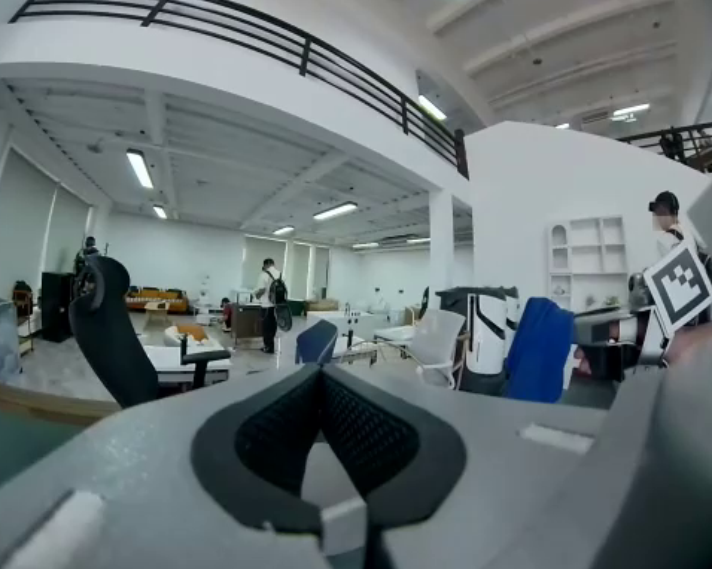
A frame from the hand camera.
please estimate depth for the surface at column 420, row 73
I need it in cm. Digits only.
311.0
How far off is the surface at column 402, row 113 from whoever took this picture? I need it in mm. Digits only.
2535
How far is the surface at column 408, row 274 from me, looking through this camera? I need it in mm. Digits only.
5908
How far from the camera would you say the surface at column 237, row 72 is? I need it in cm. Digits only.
107.0
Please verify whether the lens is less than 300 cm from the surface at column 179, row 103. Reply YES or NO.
YES.
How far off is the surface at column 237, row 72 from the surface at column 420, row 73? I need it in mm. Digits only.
3709
